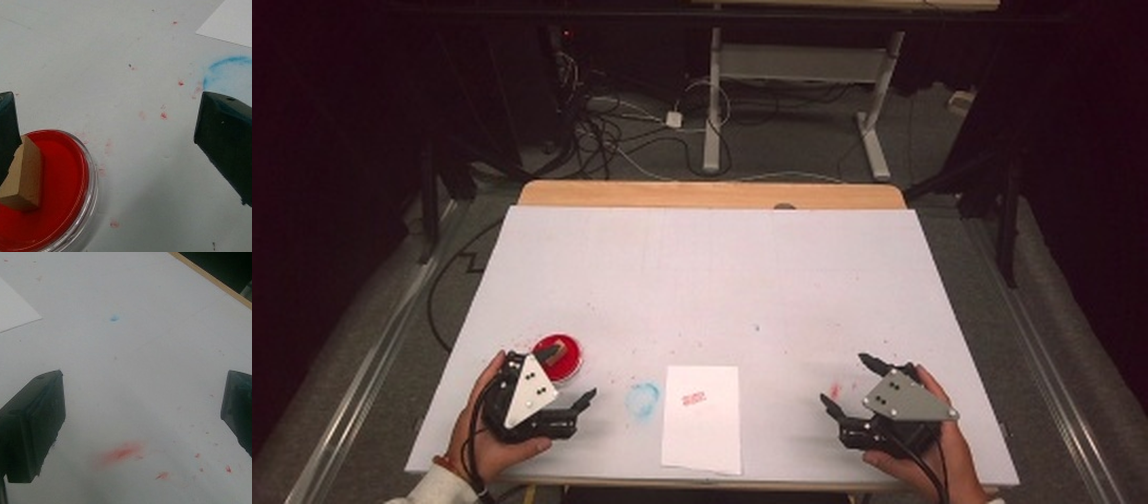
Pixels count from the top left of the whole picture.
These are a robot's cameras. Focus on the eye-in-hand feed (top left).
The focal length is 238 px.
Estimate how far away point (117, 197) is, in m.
0.14
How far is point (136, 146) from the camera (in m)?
0.15
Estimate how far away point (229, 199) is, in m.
0.12
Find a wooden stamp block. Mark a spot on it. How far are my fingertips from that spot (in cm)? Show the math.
Where the fingertips would meet: at (105, 110), depth ≈ 10.8 cm
Wooden stamp block: at (22, 176), depth ≈ 12.4 cm
Ahead = object depth - fingertip depth = 12.4 - 10.8 = 1.6 cm
Right of the fingertips ≈ -4.3 cm
Down from the fingertips ≈ 3.3 cm
Total distance = √(ahead² + right² + down²) = √(1.6² + (-4.3)² + 3.3²) = 5.7 cm
